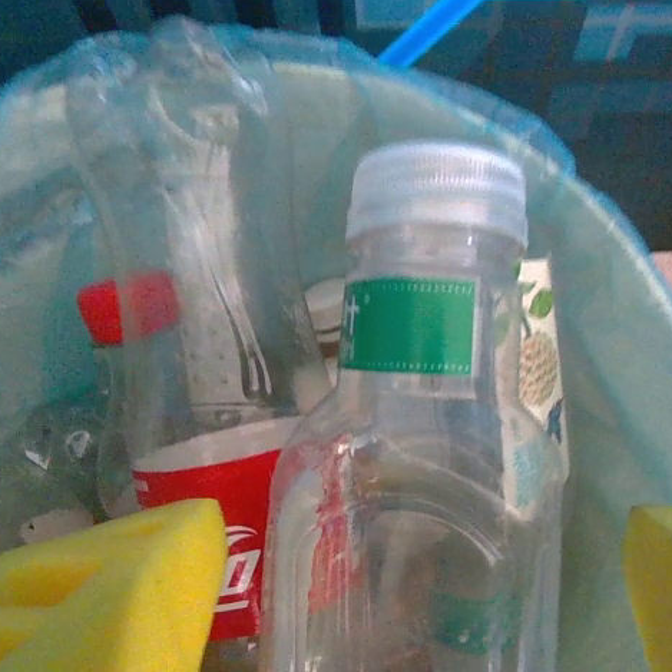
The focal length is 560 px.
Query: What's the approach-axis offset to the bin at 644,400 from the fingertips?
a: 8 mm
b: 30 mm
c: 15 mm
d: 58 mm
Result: d
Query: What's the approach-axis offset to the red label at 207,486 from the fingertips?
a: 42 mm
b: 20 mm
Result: a
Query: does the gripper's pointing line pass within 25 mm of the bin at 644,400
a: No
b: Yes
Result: a
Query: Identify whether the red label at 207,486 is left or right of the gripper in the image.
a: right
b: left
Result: b
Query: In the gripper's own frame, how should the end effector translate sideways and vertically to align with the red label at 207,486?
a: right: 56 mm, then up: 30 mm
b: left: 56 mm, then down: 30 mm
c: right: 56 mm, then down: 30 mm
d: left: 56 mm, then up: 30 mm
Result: b
